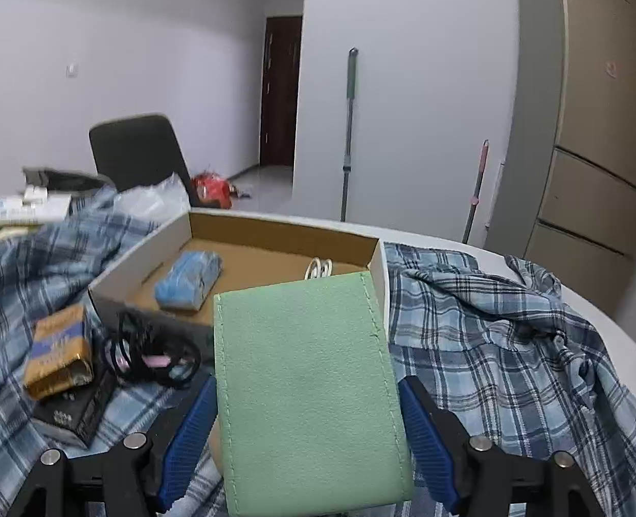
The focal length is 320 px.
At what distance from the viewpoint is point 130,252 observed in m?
0.26

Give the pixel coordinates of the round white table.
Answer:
[631,359]

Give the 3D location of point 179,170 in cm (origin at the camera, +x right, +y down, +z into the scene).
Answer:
(-45.2, -30.4, 94.1)

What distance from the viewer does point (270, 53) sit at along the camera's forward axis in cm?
343.3

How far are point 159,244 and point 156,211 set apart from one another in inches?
4.89

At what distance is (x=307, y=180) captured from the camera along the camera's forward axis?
1422 mm

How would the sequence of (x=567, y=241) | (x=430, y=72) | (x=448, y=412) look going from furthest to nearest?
(x=430, y=72) → (x=567, y=241) → (x=448, y=412)

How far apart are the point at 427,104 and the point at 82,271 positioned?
52.08 inches

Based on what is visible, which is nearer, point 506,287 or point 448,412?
point 448,412

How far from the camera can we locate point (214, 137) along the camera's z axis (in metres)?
2.91

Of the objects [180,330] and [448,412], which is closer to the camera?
[448,412]

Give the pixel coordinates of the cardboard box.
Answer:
(372, 257)

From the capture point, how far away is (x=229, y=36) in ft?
8.52

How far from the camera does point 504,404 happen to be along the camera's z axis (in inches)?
7.74

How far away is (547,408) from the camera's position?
0.19m

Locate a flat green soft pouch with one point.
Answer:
[306,390]

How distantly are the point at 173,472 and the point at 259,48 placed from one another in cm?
431.4

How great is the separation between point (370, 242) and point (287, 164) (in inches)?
157.28

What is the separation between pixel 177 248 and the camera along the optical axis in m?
0.35

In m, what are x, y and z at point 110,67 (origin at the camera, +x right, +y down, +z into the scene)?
(-1.260, -1.264, 1.381)
